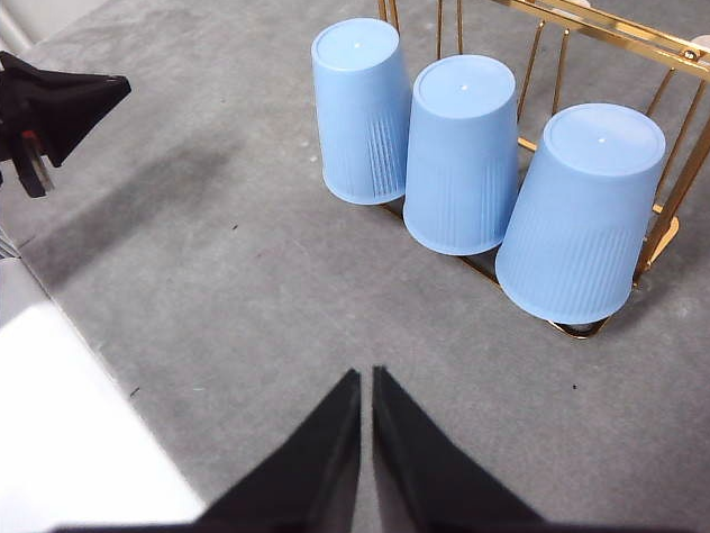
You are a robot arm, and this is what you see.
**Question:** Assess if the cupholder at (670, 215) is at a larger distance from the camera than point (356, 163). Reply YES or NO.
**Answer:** NO.

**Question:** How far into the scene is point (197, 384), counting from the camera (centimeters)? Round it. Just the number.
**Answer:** 38

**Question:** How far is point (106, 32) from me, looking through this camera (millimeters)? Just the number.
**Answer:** 679

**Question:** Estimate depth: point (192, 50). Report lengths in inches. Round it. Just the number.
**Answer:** 24

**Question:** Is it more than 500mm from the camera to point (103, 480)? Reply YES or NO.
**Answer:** NO.

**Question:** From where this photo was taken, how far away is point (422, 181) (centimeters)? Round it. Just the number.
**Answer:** 30

